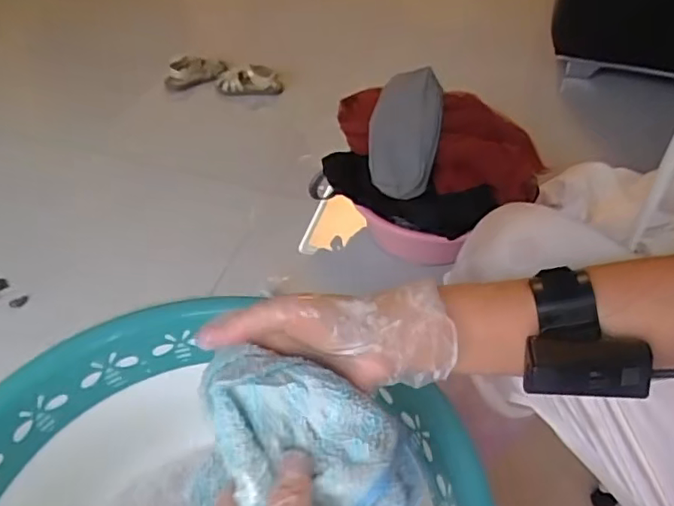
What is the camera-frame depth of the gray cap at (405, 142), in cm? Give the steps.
Edge pixels: (418, 68), (401, 200)
True size parallel to the image plane ≈ 21.6 cm
Size in the image = √((418 − 401)² + (200 − 68)²) = 133 px
Focal length ≈ 600 px
Depth = focal length × true size / size in the image = 600 × 21.6 / 133 = 97.4 cm
